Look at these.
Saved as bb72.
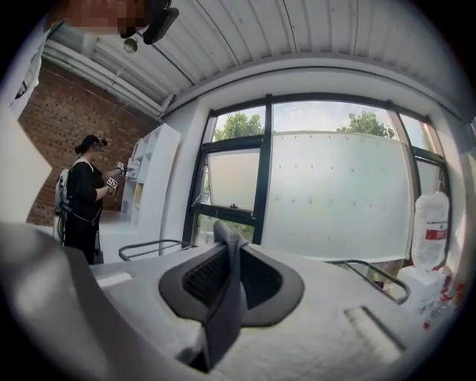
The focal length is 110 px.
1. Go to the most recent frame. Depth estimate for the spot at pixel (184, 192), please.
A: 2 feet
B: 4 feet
B
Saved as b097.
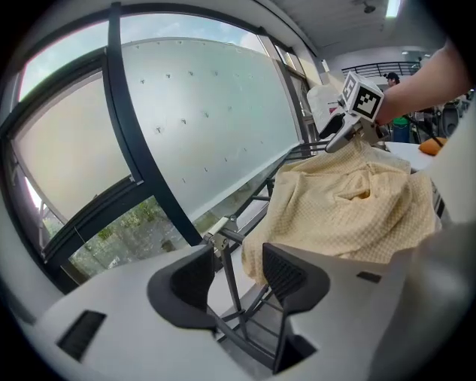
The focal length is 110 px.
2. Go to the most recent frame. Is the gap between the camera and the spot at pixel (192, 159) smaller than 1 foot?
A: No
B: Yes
A
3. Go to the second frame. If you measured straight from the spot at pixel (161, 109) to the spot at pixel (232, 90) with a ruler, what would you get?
2 feet
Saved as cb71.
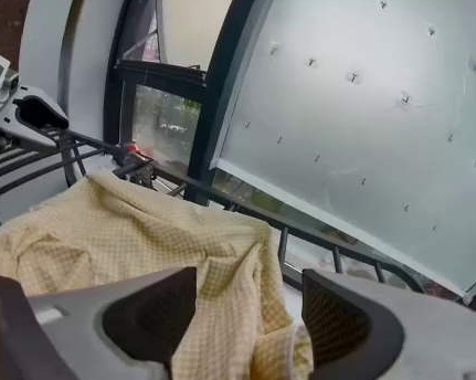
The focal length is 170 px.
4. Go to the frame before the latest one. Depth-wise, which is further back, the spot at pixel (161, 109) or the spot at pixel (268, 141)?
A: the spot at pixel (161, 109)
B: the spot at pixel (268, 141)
B
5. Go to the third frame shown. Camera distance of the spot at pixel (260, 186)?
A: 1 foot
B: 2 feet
B
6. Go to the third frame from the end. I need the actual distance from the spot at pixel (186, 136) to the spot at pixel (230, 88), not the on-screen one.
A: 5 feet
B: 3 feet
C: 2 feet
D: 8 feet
B
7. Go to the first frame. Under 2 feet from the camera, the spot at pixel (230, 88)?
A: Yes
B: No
B
